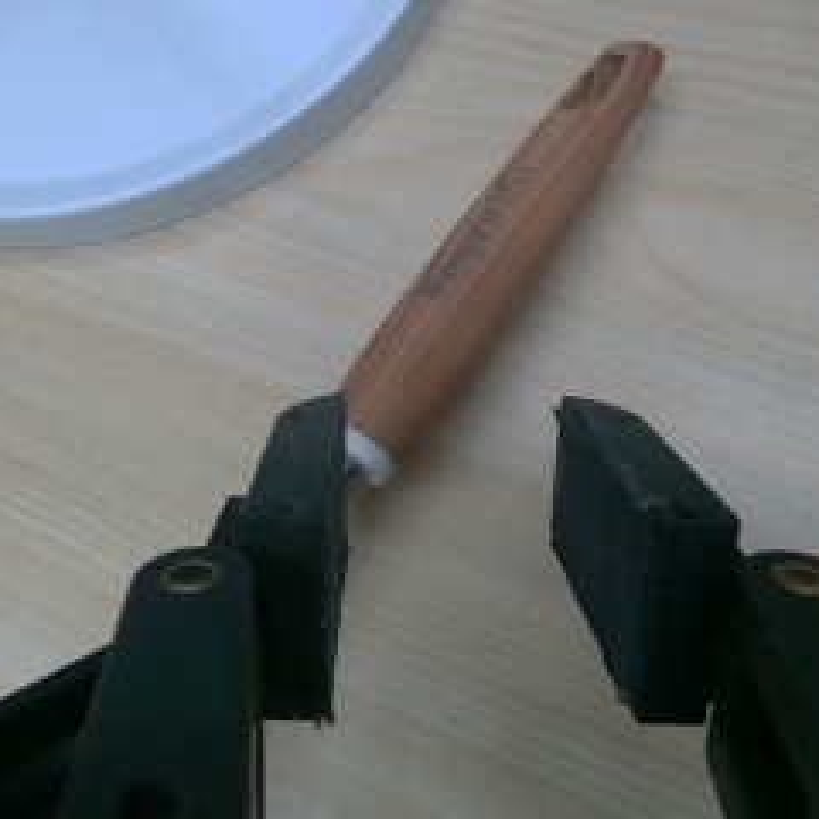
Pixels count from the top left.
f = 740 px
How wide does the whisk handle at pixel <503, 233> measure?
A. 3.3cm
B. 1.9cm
B
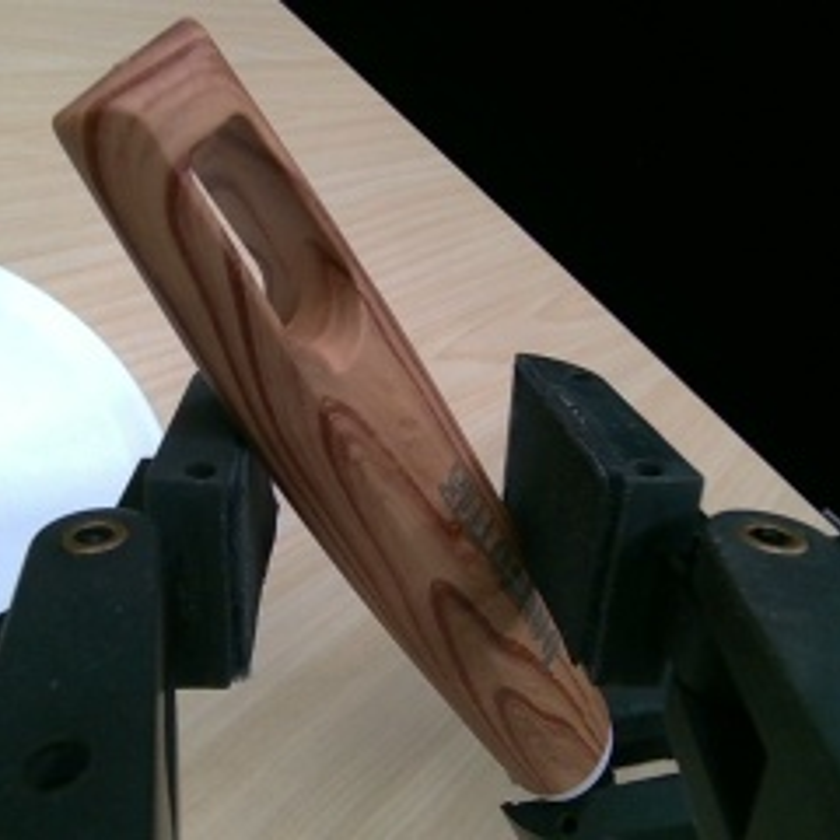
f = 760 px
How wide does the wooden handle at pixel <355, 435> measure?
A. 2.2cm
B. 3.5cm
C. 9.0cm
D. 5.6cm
A
